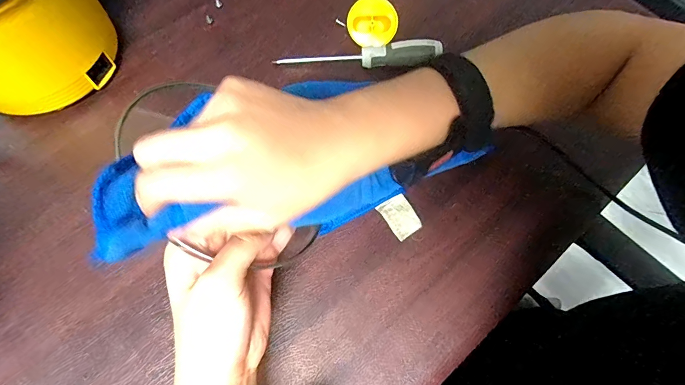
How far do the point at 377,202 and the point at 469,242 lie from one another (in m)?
0.101

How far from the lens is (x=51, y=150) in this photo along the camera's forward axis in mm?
381

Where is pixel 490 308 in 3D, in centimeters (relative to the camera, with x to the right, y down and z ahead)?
(13.3, 10.4, 32.3)

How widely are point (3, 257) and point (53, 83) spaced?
0.566ft

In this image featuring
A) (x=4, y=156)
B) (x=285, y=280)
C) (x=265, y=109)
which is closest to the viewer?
(x=265, y=109)

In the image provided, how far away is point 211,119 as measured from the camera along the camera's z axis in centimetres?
18.6

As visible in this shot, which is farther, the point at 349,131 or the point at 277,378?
the point at 277,378

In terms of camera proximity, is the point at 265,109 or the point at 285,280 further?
the point at 285,280

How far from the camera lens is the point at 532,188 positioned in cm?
36.5

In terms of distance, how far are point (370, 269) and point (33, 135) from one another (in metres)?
0.383

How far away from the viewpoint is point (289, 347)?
304 mm

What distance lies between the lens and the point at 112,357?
297 mm

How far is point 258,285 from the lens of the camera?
0.245 meters

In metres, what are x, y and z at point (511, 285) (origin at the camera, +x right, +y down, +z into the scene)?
(0.158, 0.087, 0.336)

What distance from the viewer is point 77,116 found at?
1.284ft

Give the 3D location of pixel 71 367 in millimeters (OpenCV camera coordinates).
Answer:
(-220, 143, 293)

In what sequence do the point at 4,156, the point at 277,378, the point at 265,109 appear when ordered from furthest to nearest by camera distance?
the point at 4,156 → the point at 277,378 → the point at 265,109

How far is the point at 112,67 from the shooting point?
1.295ft

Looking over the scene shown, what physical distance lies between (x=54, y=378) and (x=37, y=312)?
6.2 centimetres

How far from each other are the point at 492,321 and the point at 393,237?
0.113 metres

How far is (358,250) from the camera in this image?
335mm

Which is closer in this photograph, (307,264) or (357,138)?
(357,138)

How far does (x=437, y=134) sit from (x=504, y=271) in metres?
0.184
